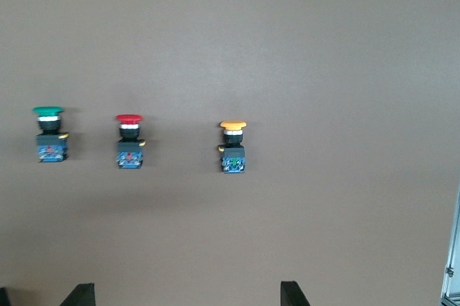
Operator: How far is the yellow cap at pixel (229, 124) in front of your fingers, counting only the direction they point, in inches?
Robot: around 12.7 inches
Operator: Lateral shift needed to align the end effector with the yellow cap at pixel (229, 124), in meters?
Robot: 0.045 meters right
